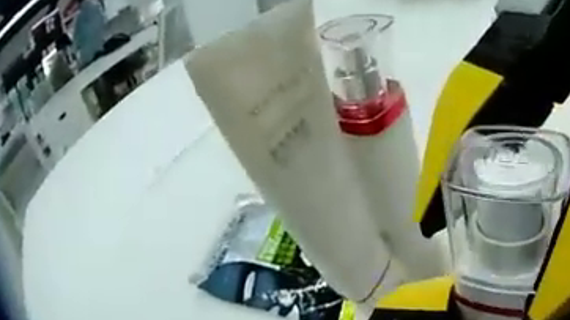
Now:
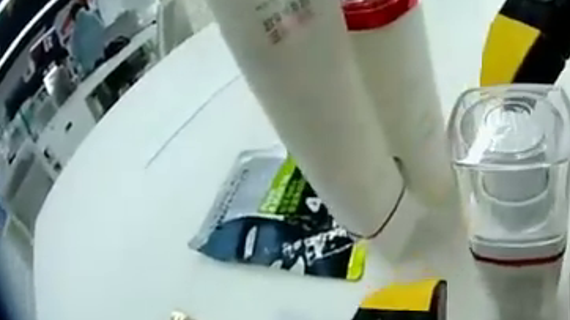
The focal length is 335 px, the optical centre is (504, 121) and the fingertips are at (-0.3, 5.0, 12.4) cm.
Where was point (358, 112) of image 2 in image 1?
[349, 202]
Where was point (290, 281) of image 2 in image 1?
out of view
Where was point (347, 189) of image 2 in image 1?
[338, 268]
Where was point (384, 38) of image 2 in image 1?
[375, 143]
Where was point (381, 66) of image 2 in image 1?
[372, 167]
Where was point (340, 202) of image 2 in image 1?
[332, 275]
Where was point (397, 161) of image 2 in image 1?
[384, 239]
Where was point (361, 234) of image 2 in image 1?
[350, 298]
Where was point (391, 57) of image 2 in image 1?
[381, 159]
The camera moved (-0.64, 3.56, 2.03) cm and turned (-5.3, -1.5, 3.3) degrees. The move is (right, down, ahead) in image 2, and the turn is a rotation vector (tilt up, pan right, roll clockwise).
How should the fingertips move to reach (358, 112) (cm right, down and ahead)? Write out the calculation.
In image 1: (349, 202)
Lens distortion: too large to triangulate
Estimated depth ≈ 13.0 cm
Right of the camera ≈ -6.1 cm
Down from the camera ≈ -0.4 cm
Offset = (right, down, depth) − fingertips = (-6.1, -0.4, 13.0) − (-0.3, 5.0, 12.4) = (-5.8, -5.4, 0.6) cm
Between the fingers? no
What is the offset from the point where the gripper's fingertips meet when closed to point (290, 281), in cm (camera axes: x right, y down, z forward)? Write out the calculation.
In image 1: out of view, so can't triangulate
Estimated depth ≈ 15.6 cm
Right of the camera ≈ -13.1 cm
Down from the camera ≈ 9.7 cm
Offset = (right, down, depth) − fingertips = (-13.1, 9.7, 15.6) − (-0.3, 5.0, 12.4) = (-12.8, 4.7, 3.2) cm
Between the fingers? no
